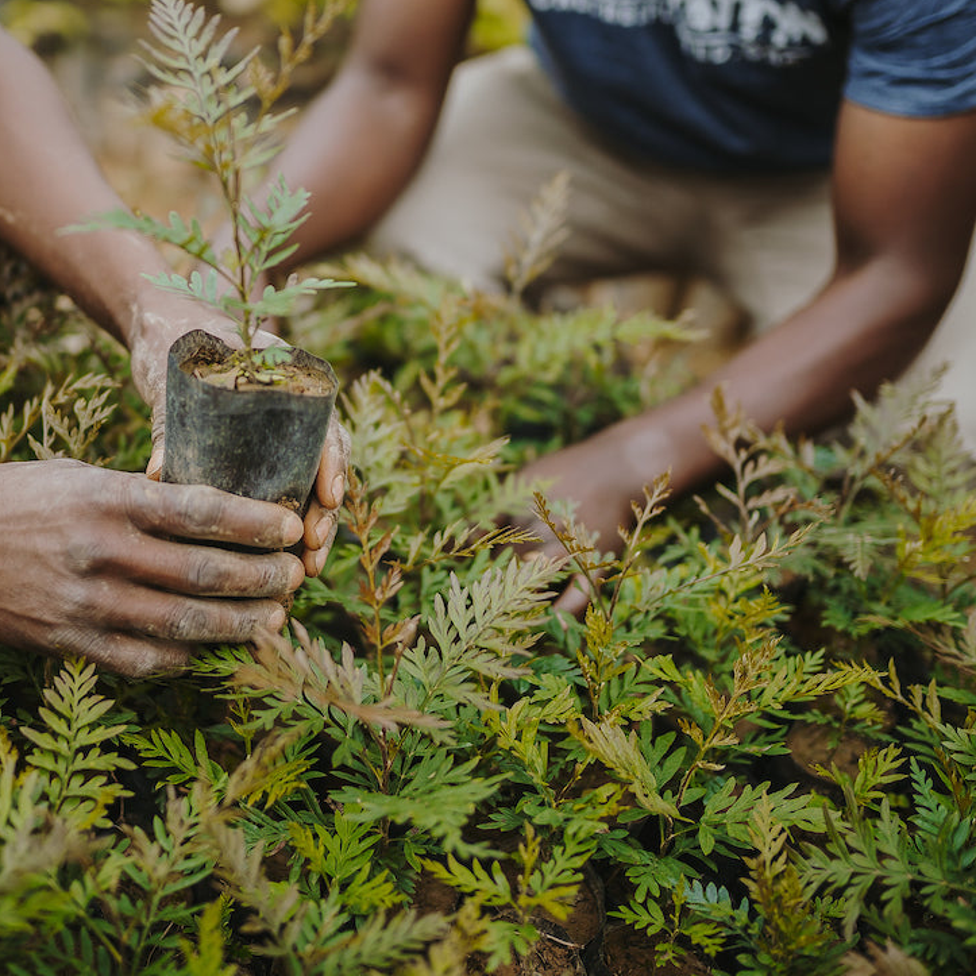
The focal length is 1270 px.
<question>How wide do my fingers need to spread to hold the seedling in pot located at (x=234, y=261)? [inches] Just the number.</question>
<answer>4.4</answer>
<question>Does a 1.4 inches opening suffice to grasp the plant pot located at (x=245, y=423) across its width? Yes or no?</question>
<answer>no</answer>
<question>The plant pot located at (x=245, y=423) to the seedling in pot located at (x=234, y=261), how far? [inches] Just the number.</question>
<answer>2.7</answer>
